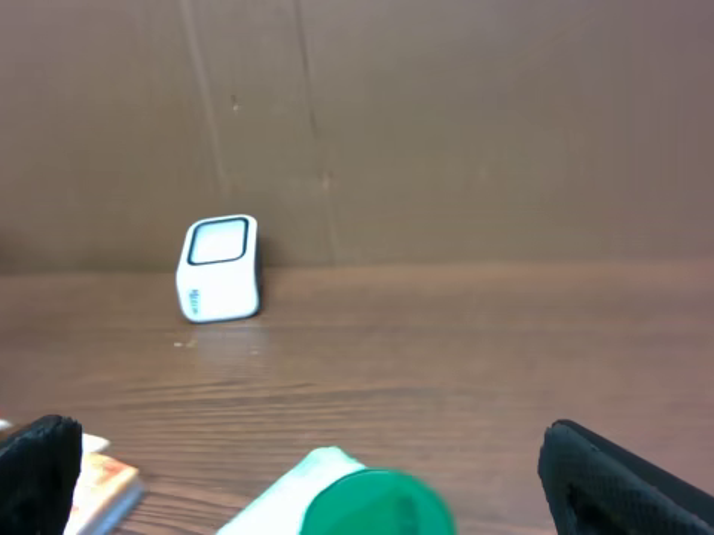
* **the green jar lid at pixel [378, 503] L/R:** right
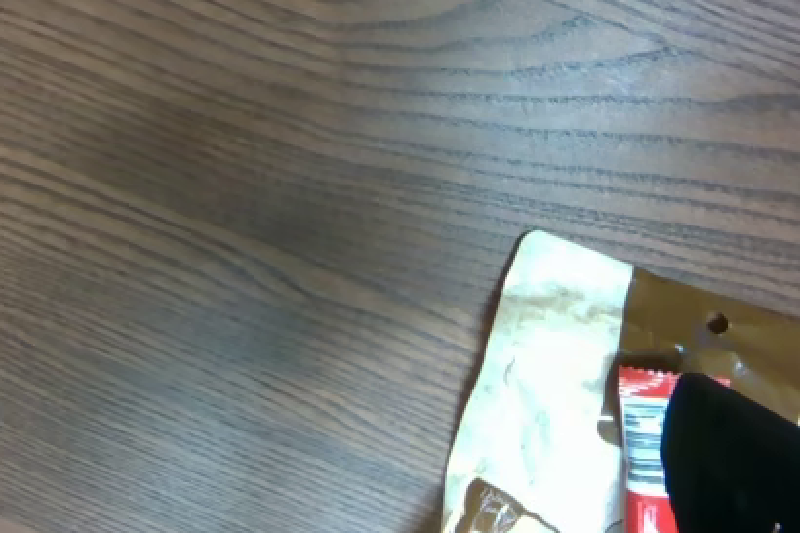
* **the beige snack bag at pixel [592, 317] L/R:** right
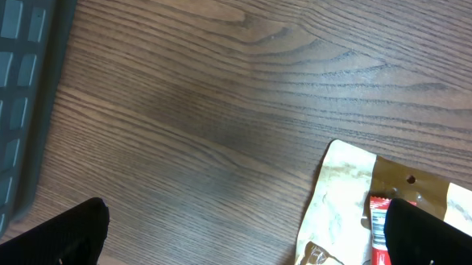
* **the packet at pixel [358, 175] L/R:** right
